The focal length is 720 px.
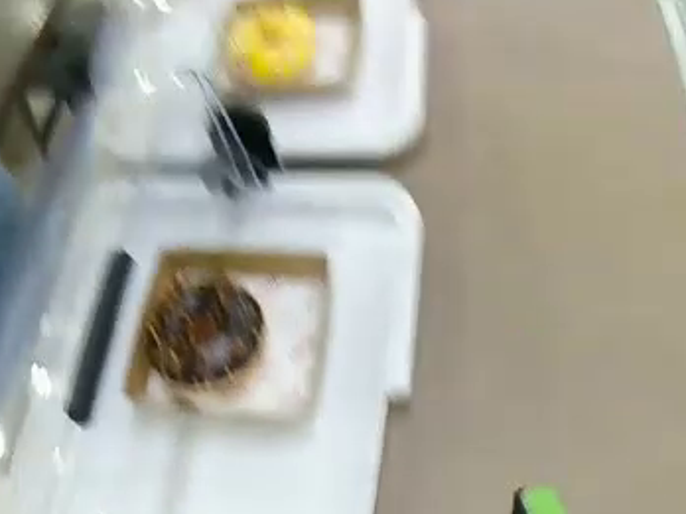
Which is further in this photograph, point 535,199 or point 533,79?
point 533,79

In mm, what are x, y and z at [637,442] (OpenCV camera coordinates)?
(213, 127, 470)

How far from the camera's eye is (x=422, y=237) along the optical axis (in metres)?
0.580

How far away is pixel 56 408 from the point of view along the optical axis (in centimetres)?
32.3

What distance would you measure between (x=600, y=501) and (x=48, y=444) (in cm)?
35.8

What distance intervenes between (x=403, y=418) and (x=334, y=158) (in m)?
0.244

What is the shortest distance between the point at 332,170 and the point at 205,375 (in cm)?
22.2

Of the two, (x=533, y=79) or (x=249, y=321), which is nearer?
(x=249, y=321)

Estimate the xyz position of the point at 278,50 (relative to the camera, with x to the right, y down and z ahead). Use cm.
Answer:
(-5.9, -20.2, 67.6)

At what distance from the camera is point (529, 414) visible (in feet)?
1.616

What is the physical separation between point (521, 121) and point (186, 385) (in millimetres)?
375

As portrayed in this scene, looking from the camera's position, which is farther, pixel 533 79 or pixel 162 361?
pixel 533 79

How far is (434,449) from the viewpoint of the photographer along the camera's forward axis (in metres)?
0.487

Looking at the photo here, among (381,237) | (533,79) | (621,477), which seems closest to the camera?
(621,477)

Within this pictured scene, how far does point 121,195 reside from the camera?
0.394 metres

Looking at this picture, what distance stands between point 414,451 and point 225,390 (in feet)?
0.468

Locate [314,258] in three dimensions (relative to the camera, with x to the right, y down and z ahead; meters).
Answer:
(-0.022, 0.001, 0.553)

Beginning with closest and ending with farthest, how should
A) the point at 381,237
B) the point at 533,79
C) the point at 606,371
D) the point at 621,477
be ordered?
the point at 621,477 < the point at 606,371 < the point at 381,237 < the point at 533,79

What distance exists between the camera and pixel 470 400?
503 millimetres

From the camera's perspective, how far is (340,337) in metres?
0.532

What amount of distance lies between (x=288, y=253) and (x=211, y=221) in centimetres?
9.1

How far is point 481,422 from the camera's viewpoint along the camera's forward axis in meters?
0.493

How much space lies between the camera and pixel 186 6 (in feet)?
1.663
